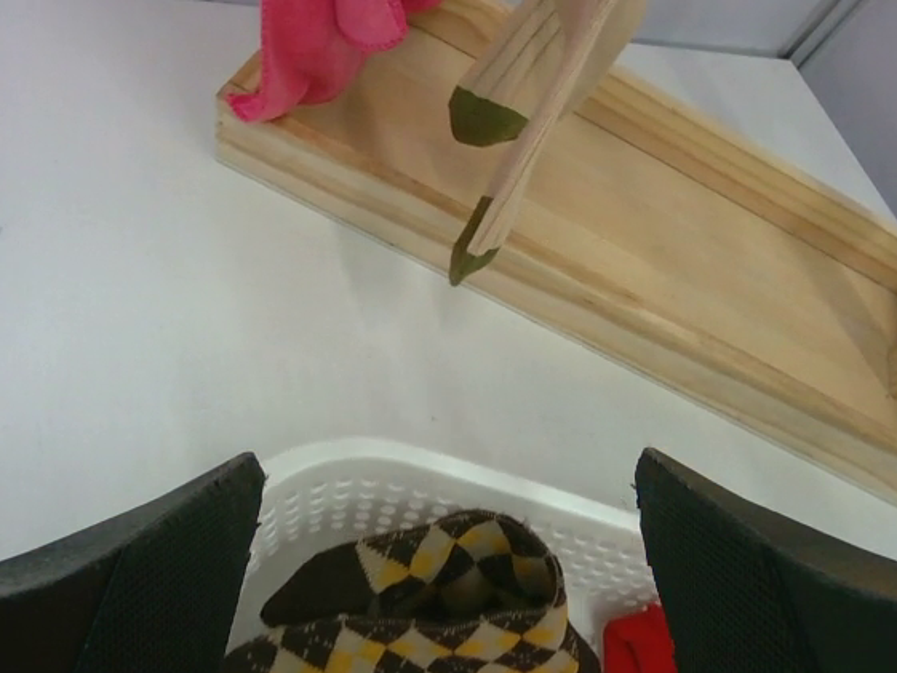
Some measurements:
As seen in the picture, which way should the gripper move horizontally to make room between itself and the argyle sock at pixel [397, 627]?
Right.
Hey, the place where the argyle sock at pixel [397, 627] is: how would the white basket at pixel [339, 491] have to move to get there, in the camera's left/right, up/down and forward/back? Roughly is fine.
0.03 m right; 0.06 m down; 0.01 m back.
